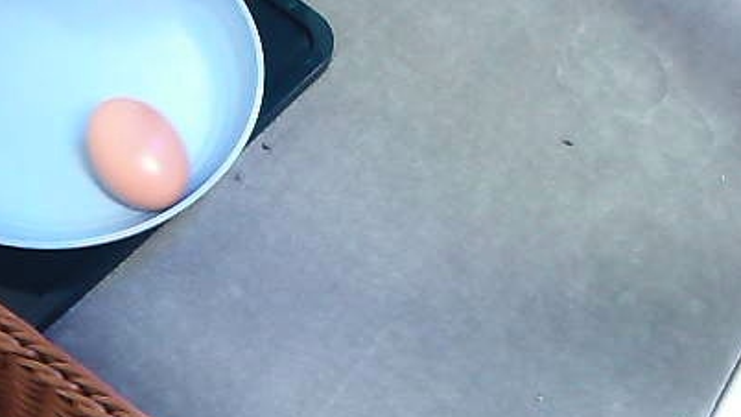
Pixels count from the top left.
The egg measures 4.8 cm across.
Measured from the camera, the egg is 40.5 cm away.
